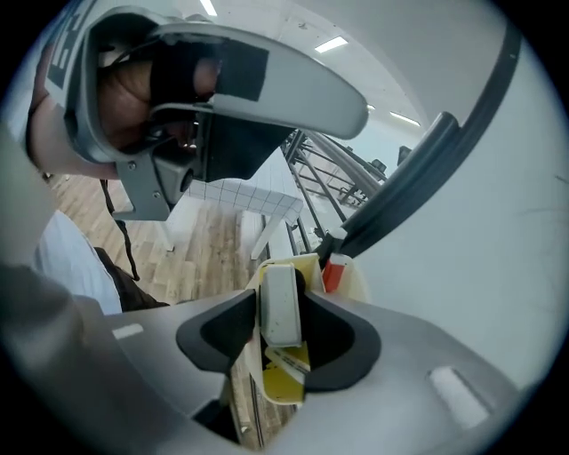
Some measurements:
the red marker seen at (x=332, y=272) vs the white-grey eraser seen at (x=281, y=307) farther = The red marker.
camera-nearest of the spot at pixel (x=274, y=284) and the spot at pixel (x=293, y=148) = The spot at pixel (x=274, y=284).
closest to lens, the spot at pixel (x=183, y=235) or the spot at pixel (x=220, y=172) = The spot at pixel (x=220, y=172).
